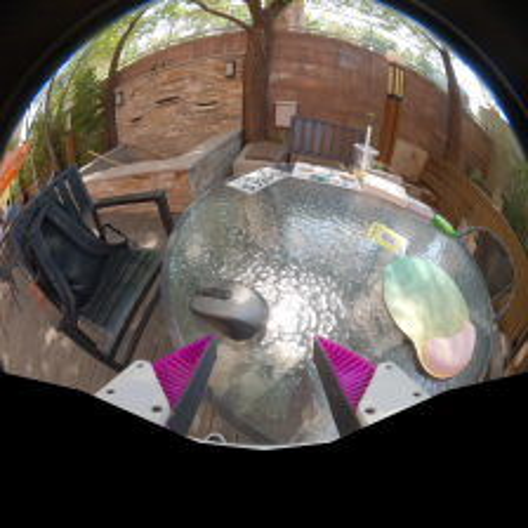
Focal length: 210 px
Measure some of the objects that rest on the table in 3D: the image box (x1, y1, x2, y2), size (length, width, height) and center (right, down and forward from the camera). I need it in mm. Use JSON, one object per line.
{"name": "gray computer mouse", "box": [191, 280, 269, 339], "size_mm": [82, 55, 33], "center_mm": [-38, 53, 228]}

